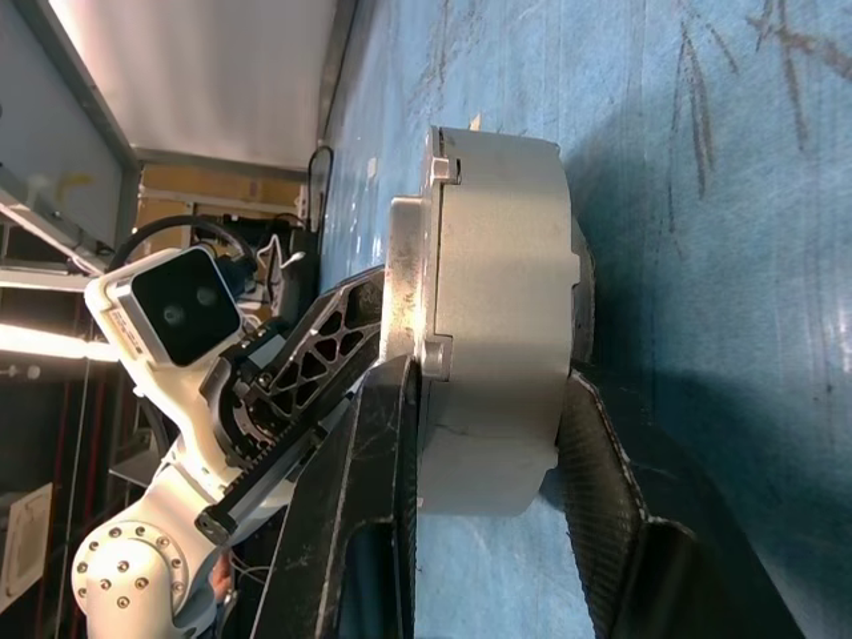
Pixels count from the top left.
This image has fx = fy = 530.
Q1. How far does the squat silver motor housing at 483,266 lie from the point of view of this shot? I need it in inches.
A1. roughly 3.5 inches

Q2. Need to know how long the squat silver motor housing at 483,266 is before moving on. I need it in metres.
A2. roughly 0.077 metres

